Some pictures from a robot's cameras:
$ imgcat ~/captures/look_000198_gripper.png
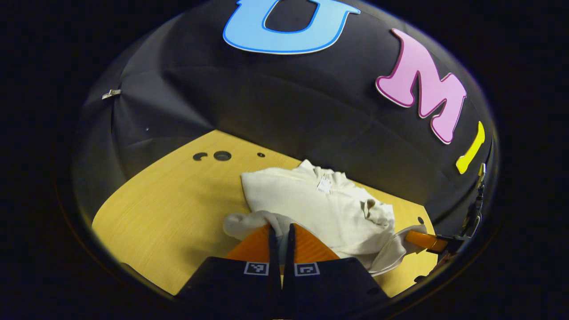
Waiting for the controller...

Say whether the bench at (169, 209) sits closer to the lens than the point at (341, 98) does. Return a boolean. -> true
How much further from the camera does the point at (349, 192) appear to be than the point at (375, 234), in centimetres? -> The front-to-back separation from the point at (375, 234) back to the point at (349, 192) is 14.0 cm.
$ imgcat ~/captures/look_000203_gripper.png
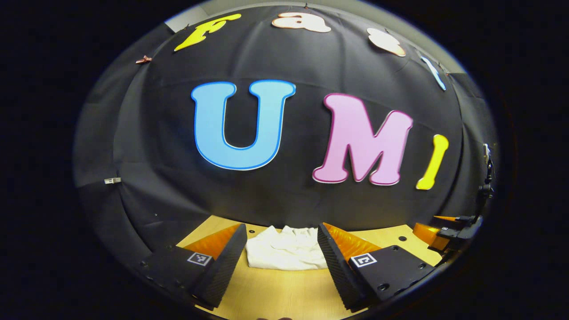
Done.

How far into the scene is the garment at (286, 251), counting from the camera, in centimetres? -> The distance between the lens and the garment at (286, 251) is 42.2 cm.
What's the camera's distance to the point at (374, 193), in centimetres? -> Seen from the camera, the point at (374, 193) lies at a depth of 45.7 cm.
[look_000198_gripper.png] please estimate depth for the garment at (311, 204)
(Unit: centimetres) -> The distance between the camera and the garment at (311, 204) comes out to 30.5 cm.
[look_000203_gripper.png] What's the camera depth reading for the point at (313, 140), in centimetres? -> The depth of the point at (313, 140) is 41.3 cm.
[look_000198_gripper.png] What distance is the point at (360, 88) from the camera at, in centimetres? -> As far as I can tell, the point at (360, 88) is 24.4 cm from the camera.
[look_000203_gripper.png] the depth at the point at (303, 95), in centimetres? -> Relative to the camera, the point at (303, 95) sits at a depth of 36.5 cm.
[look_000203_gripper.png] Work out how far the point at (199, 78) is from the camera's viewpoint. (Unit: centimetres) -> The point at (199, 78) sits 35.5 cm from the camera.
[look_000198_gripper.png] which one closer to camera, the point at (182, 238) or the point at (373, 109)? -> In the depth comparison of the point at (182, 238) and the point at (373, 109), the closer one is the point at (182, 238).
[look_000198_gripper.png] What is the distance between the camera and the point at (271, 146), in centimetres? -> The distance from the camera to the point at (271, 146) is 49.4 cm.
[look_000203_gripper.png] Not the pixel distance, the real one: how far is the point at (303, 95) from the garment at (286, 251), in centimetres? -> The estimated distance from the garment at (286, 251) to the point at (303, 95) is 58.6 cm.
